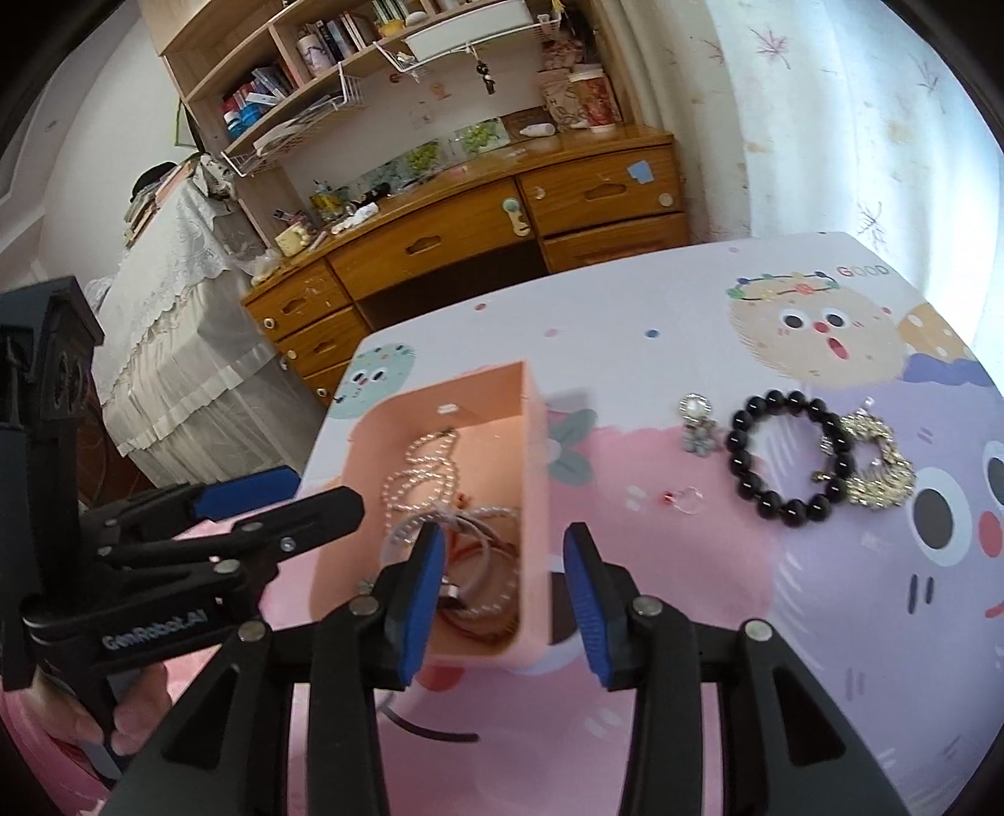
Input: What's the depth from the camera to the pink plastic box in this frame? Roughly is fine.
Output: Around 28 cm.
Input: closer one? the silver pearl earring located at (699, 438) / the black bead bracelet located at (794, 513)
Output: The black bead bracelet, by the look of it.
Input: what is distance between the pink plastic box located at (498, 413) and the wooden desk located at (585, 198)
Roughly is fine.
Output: It's about 65 cm.
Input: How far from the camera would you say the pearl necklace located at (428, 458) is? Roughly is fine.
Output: Around 28 cm.
